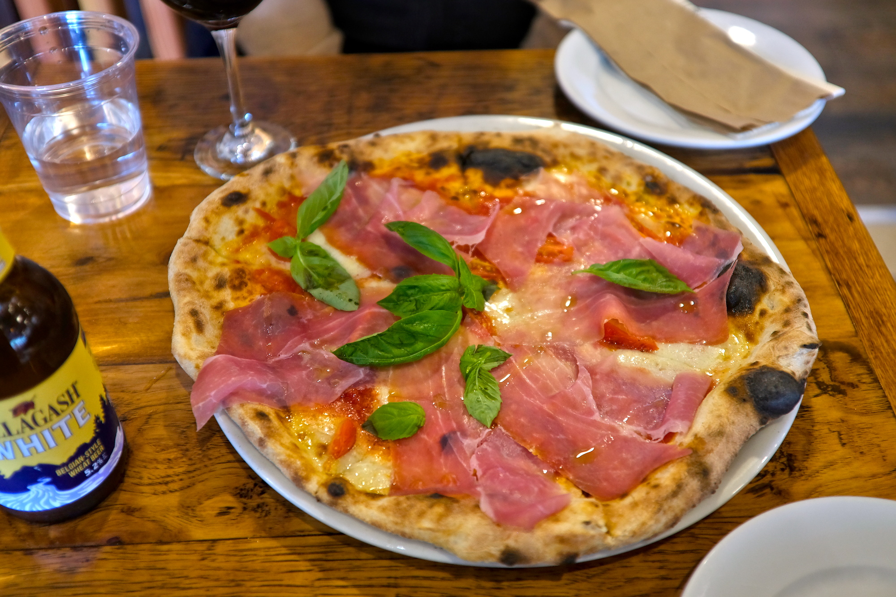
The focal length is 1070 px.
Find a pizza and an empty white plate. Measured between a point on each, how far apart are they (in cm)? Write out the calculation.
Pizza: at (509, 347), depth: about 51.0 cm
Empty white plate: at (656, 113), depth: about 66.9 cm
Difference across the image: about 17.1 cm
Depth difference = 66.9 - 51.0 = 15.9 cm
Straight-line distance = sqrt(difference across the image^2 + depth difference^2) = sqrt(17.1^2 + 15.9^2) = 23.3 cm
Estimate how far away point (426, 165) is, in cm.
59.8
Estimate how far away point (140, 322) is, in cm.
54.2
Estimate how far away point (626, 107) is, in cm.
67.2
